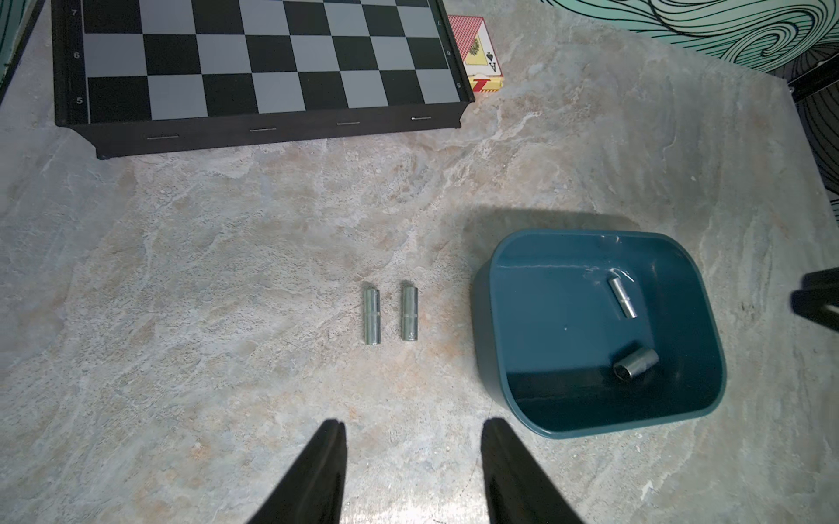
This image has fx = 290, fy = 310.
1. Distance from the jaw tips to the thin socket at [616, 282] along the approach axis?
23.1 centimetres
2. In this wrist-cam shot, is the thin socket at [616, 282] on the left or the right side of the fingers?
right
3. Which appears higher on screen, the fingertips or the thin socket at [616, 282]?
the thin socket at [616, 282]
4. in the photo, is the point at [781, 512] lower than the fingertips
yes
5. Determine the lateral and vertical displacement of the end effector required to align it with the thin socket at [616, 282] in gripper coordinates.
right 23.2 centimetres and down 8.1 centimetres
